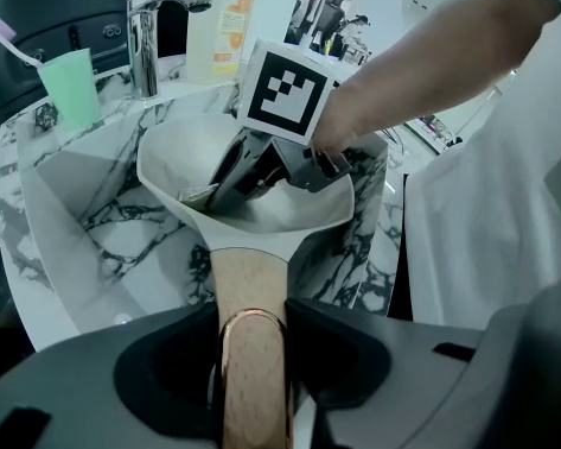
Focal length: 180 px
Of the stiff wooden handle at (250,271) and point (257,380), which sits deeper in the scene?
=> The stiff wooden handle at (250,271).
Is the probably weighty pan at (184,159) less than 40 centimeters away from where the picture was taken?
=> Yes.
Estimate the distance that separates the probably weighty pan at (184,159) and the sink at (101,235). Give it in centimetres.
=> Approx. 19.1 centimeters.
